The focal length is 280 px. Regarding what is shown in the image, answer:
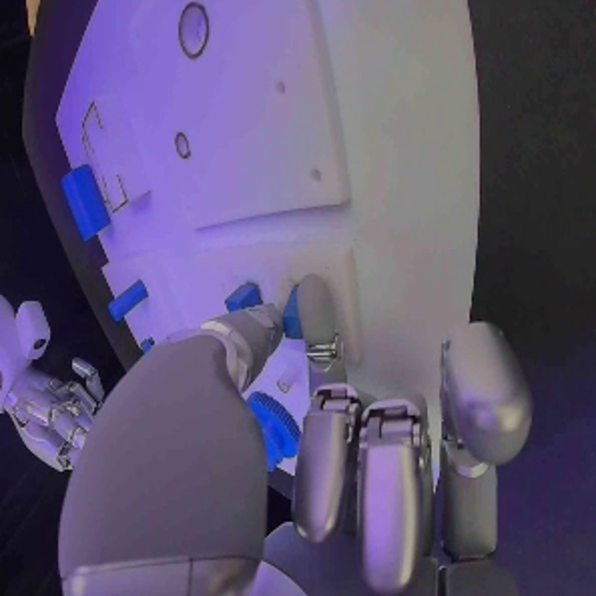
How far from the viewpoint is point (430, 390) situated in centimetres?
12.3

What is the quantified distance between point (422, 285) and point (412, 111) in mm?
54

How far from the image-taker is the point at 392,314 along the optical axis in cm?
12.0

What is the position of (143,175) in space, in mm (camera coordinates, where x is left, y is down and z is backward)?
(112, -77, -179)

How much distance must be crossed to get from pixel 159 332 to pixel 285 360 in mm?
161

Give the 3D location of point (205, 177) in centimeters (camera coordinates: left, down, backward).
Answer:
(4.9, -5.4, -14.0)

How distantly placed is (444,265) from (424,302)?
16mm

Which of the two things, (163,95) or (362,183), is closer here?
(362,183)

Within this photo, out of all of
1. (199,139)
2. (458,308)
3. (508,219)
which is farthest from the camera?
(199,139)

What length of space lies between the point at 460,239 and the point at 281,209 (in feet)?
0.25

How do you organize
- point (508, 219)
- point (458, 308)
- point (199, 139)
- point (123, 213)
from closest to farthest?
point (508, 219) < point (458, 308) < point (199, 139) < point (123, 213)

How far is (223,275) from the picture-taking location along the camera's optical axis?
0.17 meters

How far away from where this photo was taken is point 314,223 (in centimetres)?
12.5

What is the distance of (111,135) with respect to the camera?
15.6cm

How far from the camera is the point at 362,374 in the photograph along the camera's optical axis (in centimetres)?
14.6

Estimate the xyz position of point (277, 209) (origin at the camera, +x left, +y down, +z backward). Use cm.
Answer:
(0.9, -3.3, -12.3)

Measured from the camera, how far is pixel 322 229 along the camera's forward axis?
0.406ft

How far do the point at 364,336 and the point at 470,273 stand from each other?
0.06 m

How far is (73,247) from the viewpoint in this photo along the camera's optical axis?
0.43 meters

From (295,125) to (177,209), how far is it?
11.1 cm

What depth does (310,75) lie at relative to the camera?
0.09 meters

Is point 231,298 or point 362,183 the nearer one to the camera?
point 362,183

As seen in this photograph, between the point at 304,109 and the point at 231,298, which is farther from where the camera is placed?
the point at 231,298
